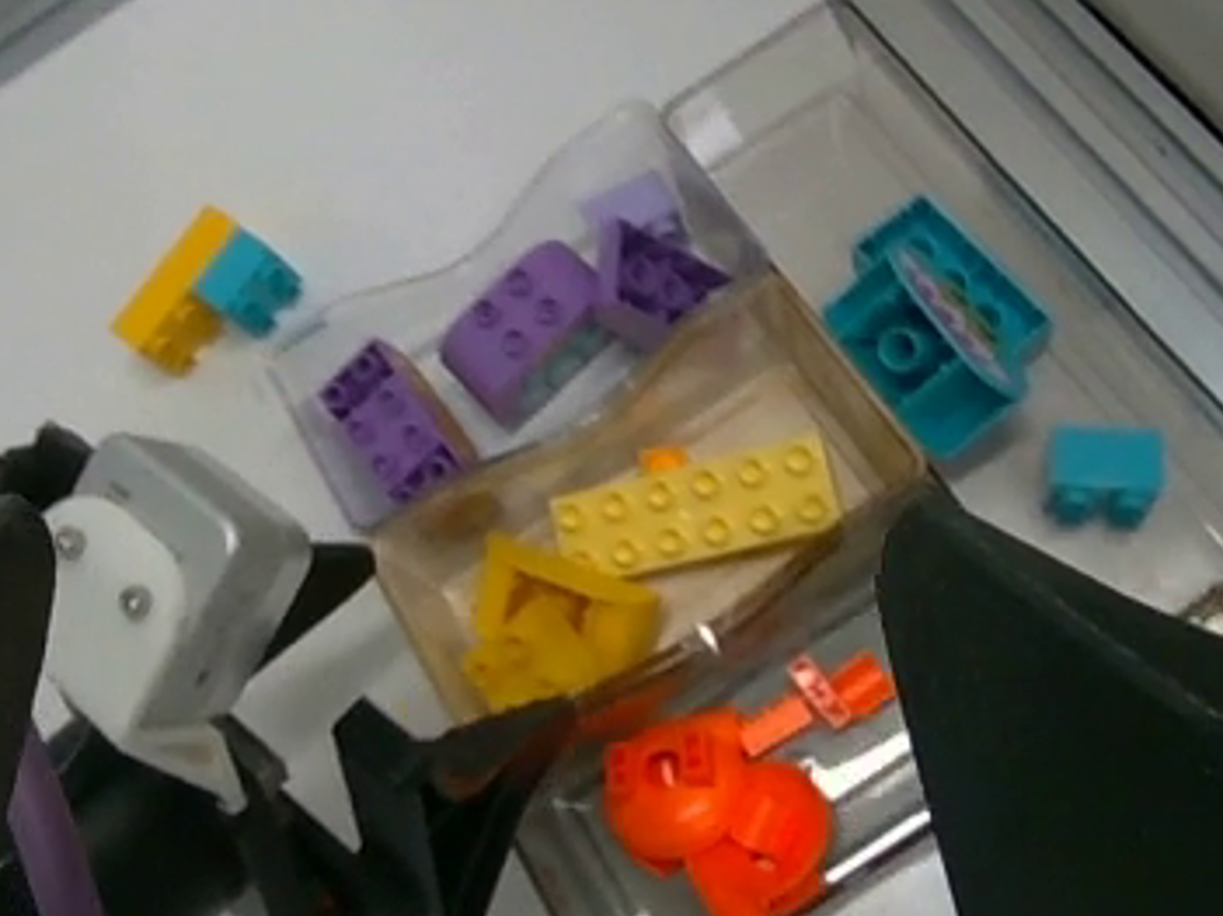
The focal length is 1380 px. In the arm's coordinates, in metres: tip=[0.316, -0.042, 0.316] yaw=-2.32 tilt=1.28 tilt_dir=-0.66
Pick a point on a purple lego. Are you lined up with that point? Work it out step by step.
Purple lego: at (527, 336)
Where the gripper would land, going straight down: (769, 791)
Gap right in the picture ≈ -0.066 m
Gap up in the picture ≈ 0.149 m
Picture right, in the arm's axes = (cos(yaw), sin(yaw)) = (cos(-2.32), sin(-2.32)) = (-0.681, -0.732)
Picture up, in the arm's axes = (-sin(yaw), cos(yaw)) = (0.732, -0.681)
Move = gap right × picture right + gap up × picture up = -0.066 × (-0.681, -0.732) + 0.149 × (0.732, -0.681) = (0.154, -0.053) m
Target = tip + move = (0.316, -0.042) + (0.154, -0.053) = (0.470, -0.095) m
Length of the move = √(0.154² + (-0.053)²) = 0.163 m
Lined up (within 0.02 m)? 0.163 ≥ 0.02, so no
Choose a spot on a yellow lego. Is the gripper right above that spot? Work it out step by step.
Yellow lego: at (709, 510)
Where the gripper would land, going straight down: (769, 791)
Gap right in the picture ≈ -0.012 m
Gap up in the picture ≈ 0.089 m
Picture right, in the arm's axes = (cos(yaw), sin(yaw)) = (cos(-2.32), sin(-2.32)) = (-0.681, -0.732)
Picture up, in the arm's axes = (-sin(yaw), cos(yaw)) = (0.732, -0.681)
Move = gap right × picture right + gap up × picture up = -0.012 × (-0.681, -0.732) + 0.089 × (0.732, -0.681) = (0.073, -0.052) m
Target = tip + move = (0.316, -0.042) + (0.073, -0.052) = (0.389, -0.094) m
Length of the move = √(0.073² + (-0.052)²) = 0.090 m
Lined up (within 0.02 m)? 0.090 ≥ 0.02, so no
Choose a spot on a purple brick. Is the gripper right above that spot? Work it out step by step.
Purple brick: at (405, 440)
Where the gripper would land, going straight down: (769, 791)
Gap right in the picture ≈ -0.112 m
Gap up in the picture ≈ 0.119 m
Picture right, in the arm's axes = (cos(yaw), sin(yaw)) = (cos(-2.32), sin(-2.32)) = (-0.681, -0.732)
Picture up, in the arm's axes = (-sin(yaw), cos(yaw)) = (0.732, -0.681)
Move = gap right × picture right + gap up × picture up = -0.112 × (-0.681, -0.732) + 0.119 × (0.732, -0.681) = (0.163, 0.001) m
Target = tip + move = (0.316, -0.042) + (0.163, 0.001) = (0.479, -0.041) m
Length of the move = √(0.163² + 0.001²) = 0.163 m
Lined up (within 0.02 m)? 0.163 ≥ 0.02, so no
